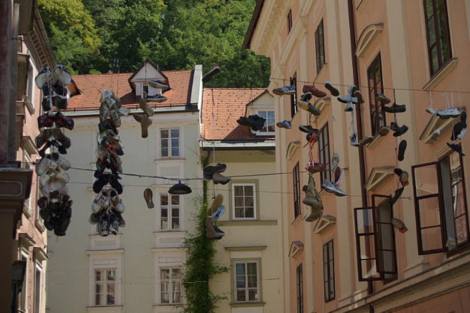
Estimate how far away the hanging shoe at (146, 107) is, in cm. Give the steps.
Edge pixels: (139, 99), (152, 116)
True size across the view: about 33.9 cm
Apparent size = sqrt((152 - 139)^2 + (116 - 99)^2) = 21 px
Focal length: about 870 px
Distance from the camera = focal length * true size / apparent size = 870 * 33.9 / 21 = 1404.4 cm
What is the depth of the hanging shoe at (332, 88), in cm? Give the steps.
Edge pixels: (326, 82), (338, 96)
True size across the view: about 28.1 cm
Apparent size = sqrt((338 - 326)^2 + (96 - 82)^2) = 18 px
Distance from the camera = focal length * true size / apparent size = 870 * 28.1 / 18 = 1358.2 cm
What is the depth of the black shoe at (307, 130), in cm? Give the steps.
Edge pixels: (298, 128), (318, 130)
True size across the view: about 36.0 cm
Apparent size = sqrt((318 - 298)^2 + (130 - 128)^2) = 20 px
Distance from the camera = focal length * true size / apparent size = 870 * 36.0 / 20 = 1566.0 cm
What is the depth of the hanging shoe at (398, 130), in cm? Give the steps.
Edge pixels: (389, 128), (408, 128)
True size across the view: about 28.6 cm
Apparent size = 408 - 389 = 19 px
Distance from the camera = focal length * true size / apparent size = 870 * 28.6 / 19 = 1309.6 cm
